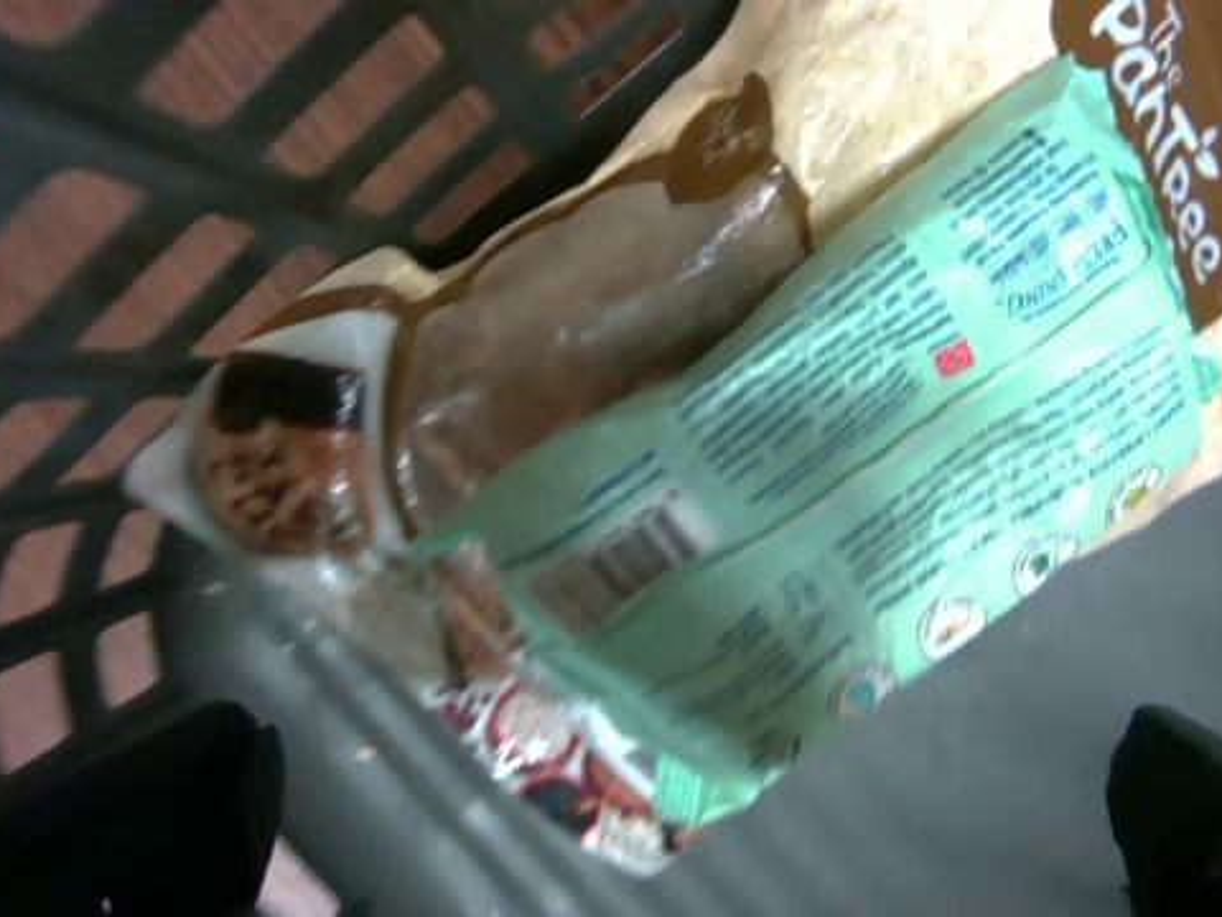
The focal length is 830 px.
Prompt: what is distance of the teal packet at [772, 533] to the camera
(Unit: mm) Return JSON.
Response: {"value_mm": 126}

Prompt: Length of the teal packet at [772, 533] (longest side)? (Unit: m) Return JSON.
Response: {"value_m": 0.117}

